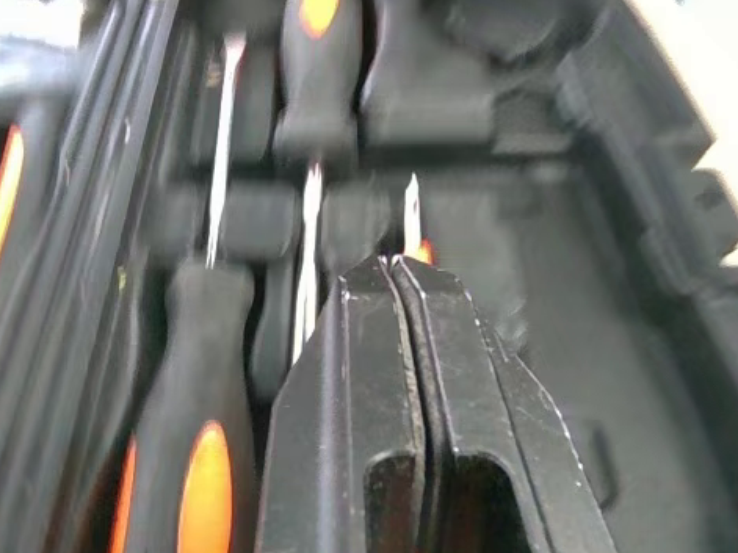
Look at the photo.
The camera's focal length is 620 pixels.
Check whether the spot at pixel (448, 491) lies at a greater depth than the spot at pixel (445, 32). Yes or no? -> no
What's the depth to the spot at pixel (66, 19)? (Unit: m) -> 0.190 meters
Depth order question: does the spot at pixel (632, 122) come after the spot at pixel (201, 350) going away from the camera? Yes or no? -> yes
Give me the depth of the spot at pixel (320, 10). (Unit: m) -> 0.188 meters
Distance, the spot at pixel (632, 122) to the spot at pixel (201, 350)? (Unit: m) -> 0.124 meters
